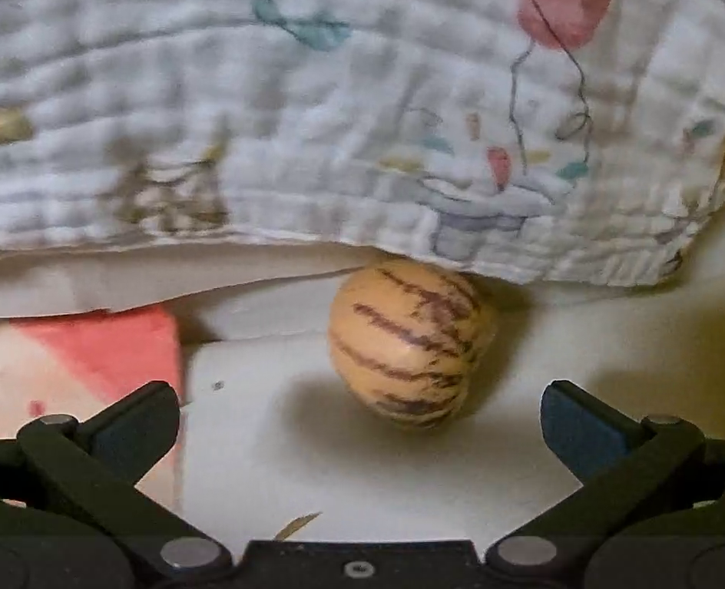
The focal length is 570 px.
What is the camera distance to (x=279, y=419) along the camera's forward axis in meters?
0.194

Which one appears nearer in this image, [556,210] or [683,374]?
[556,210]

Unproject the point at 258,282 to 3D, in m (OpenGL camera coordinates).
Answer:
(-0.037, 0.004, -0.202)

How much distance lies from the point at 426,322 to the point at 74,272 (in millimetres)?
113

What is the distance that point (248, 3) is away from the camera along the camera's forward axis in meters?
0.106

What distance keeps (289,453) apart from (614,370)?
0.119m

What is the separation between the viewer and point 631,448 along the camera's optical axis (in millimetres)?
91

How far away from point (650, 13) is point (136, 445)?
0.475ft

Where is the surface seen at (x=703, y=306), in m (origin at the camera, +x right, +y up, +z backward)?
(0.141, -0.007, -0.209)

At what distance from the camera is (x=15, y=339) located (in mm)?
204

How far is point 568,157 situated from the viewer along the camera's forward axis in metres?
0.132

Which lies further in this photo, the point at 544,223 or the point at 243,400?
the point at 243,400

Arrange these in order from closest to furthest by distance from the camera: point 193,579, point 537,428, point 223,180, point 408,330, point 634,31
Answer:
point 193,579, point 634,31, point 223,180, point 408,330, point 537,428

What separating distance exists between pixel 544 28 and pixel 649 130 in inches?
1.75

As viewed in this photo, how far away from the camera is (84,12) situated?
104 millimetres

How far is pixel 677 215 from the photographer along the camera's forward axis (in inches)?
6.22

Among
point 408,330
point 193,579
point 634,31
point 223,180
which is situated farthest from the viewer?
point 408,330

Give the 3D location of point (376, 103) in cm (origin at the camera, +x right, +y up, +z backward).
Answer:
(0.3, 4.2, -12.2)

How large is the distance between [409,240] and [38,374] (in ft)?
0.512

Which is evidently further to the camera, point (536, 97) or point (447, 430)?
point (447, 430)

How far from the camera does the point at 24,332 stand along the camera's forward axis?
0.205m

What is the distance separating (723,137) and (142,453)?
6.57 inches

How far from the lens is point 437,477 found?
17.7cm
